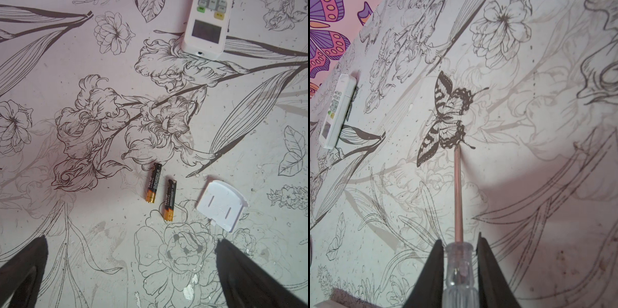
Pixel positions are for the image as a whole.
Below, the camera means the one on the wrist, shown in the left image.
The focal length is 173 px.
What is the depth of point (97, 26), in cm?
24.4
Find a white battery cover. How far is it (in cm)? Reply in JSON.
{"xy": [221, 204], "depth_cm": 20.4}
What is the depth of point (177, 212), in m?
0.203
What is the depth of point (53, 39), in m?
0.236
